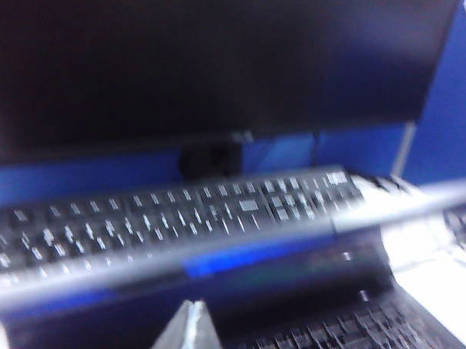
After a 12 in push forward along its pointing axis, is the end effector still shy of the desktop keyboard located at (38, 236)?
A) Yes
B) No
B

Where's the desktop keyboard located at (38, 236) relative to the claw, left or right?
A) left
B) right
A

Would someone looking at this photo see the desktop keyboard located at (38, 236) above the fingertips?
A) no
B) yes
B

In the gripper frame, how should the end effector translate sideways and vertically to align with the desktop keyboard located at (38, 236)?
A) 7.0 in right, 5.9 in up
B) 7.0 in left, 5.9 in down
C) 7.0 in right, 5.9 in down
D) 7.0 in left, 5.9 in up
B

